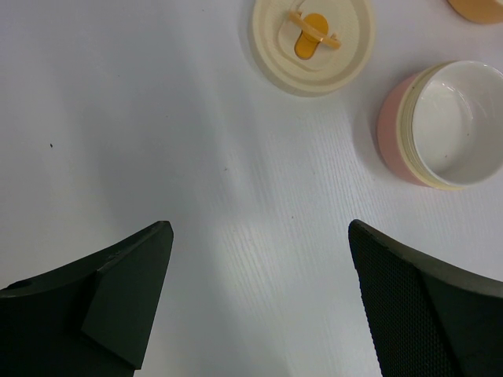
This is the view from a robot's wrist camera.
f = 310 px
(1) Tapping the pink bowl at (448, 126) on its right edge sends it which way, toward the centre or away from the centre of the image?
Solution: toward the centre
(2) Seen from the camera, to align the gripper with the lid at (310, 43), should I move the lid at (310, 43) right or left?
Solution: left
